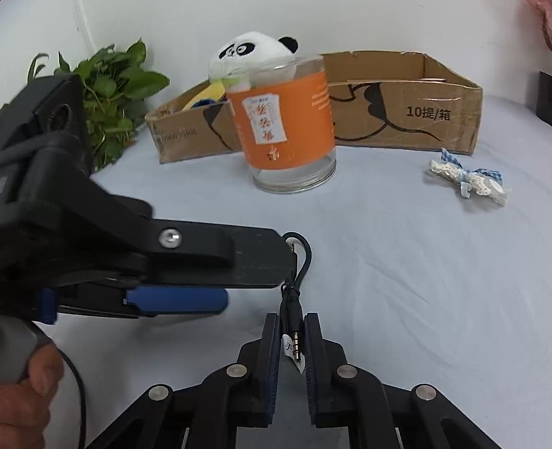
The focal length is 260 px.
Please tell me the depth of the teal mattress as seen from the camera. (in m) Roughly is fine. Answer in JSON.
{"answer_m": null}
Check whether the camera can see a panda plush. Answer in JSON.
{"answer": true}
Tell me the distance from the viewpoint to the green plant. (in m) Roughly is fine. Answer in JSON.
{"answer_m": 0.47}
Point to the orange label, then give the depth in m. Answer in JSON.
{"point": [288, 130], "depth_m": 0.19}
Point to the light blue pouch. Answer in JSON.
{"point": null}
